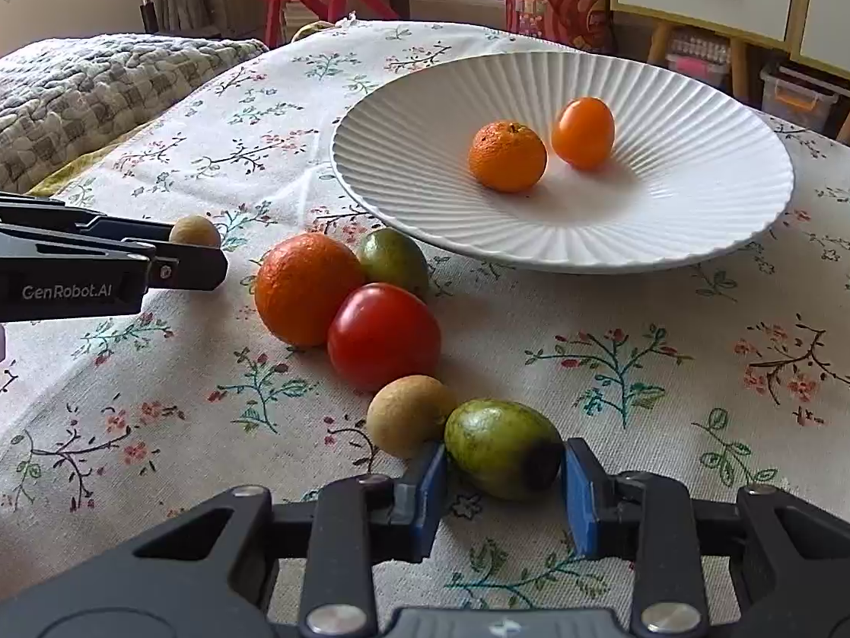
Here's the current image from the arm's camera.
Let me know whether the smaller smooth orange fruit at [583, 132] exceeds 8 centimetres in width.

no

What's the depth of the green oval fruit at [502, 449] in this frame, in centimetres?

I'd say 13.4 centimetres.

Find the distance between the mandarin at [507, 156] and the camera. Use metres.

Somewhere near 0.252 metres.

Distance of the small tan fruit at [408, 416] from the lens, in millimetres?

Depth: 160 millimetres.

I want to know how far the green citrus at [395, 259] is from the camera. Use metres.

0.211 metres or so.

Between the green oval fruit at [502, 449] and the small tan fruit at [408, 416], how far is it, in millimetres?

The distance is about 38 millimetres.

